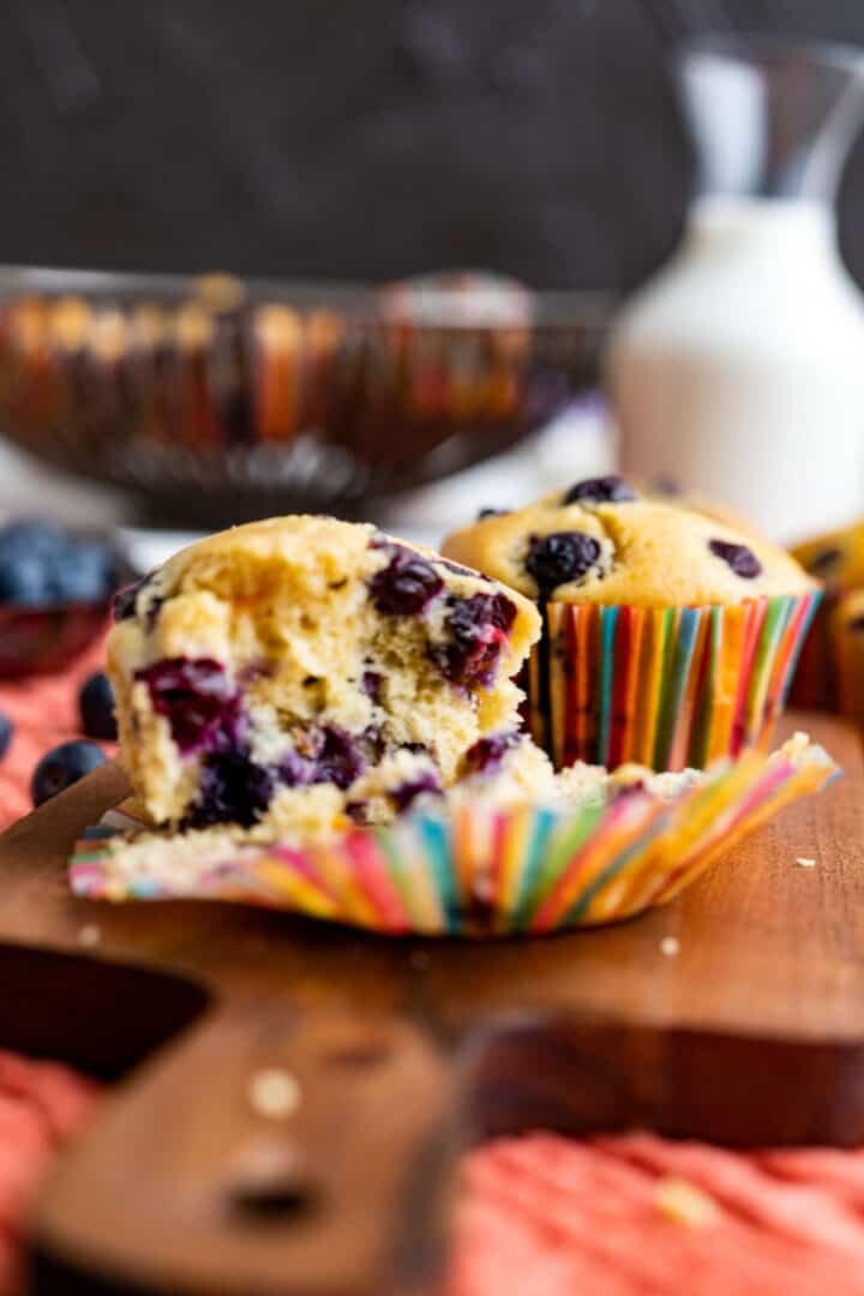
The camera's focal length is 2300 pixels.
(1) i need the depth for the flattened cupcake liner at (474, 858)
Solution: 34.5 cm
(2) Range to the point at (259, 669)?
Solution: 39.4 cm
(3) Taking 27 cm as the threshold, is the point at (714, 637) beyond it from the camera? Reply YES or NO.
Solution: YES
(4) Identify whichever of the point at (463, 844) and the point at (471, 658) lies farther from the camera.
Solution: the point at (471, 658)
(5) distance from the flattened cupcake liner at (474, 858) to the point at (463, 844)?
Solution: 0.4 cm
